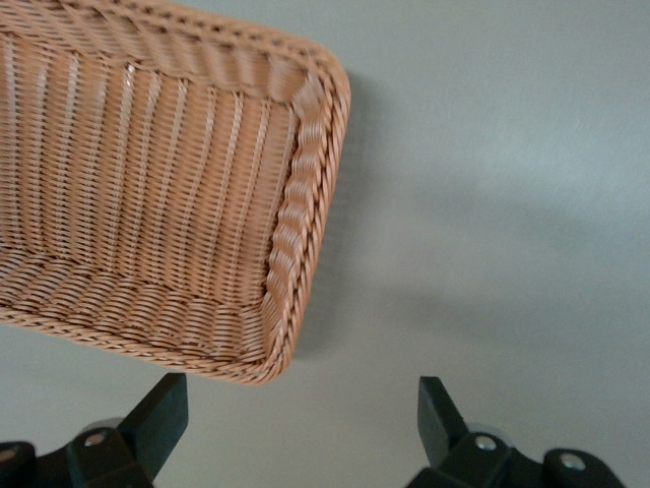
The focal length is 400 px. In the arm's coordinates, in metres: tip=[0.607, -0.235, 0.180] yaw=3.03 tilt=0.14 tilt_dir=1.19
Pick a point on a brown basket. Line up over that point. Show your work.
Brown basket: pixel (153, 203)
Spot straight below the gripper: (324, 273)
Offset right in the image ≈ -0.140 m
Offset up in the image ≈ 0.063 m
Image right, in the arm's axes = (cos(yaw), sin(yaw)) = (cos(3.03), sin(3.03)) = (-0.994, 0.111)
Image up, in the arm's axes = (-sin(yaw), cos(yaw)) = (-0.111, -0.994)
Move = offset right × image right + offset up × image up = -0.140 × (-0.994, 0.111) + 0.063 × (-0.111, -0.994) = (0.132, -0.078) m
New position = tip + move = (0.607, -0.235) + (0.132, -0.078) = (0.739, -0.313) m
Distance to move = √(0.132² + (-0.078)²) = 0.153 m
Lined up already (within 0.02 m)? 0.153 ≥ 0.02, so no
